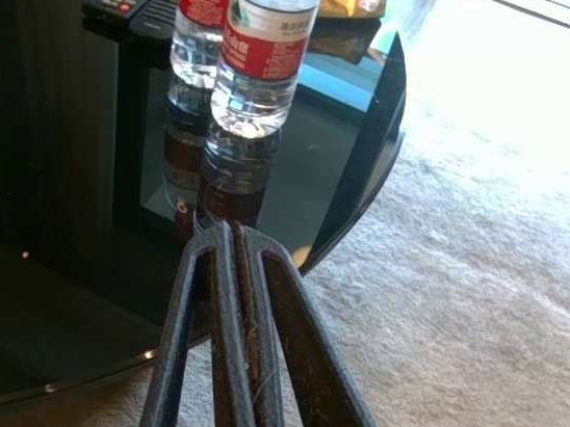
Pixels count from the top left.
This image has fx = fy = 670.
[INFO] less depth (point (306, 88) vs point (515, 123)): point (306, 88)
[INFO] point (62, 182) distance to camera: 49 cm
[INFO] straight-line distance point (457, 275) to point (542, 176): 35 cm
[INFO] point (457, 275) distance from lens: 112 cm
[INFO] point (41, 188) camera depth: 48 cm
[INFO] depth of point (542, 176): 135 cm
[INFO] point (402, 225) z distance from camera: 118 cm
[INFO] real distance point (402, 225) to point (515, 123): 44 cm
